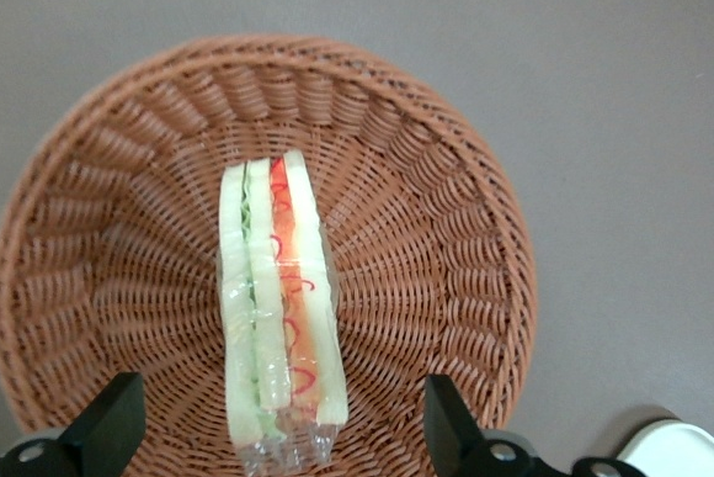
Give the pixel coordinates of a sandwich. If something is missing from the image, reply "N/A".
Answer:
(277, 314)
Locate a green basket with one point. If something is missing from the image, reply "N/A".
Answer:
N/A
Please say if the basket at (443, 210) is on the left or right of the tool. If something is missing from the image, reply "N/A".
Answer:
right
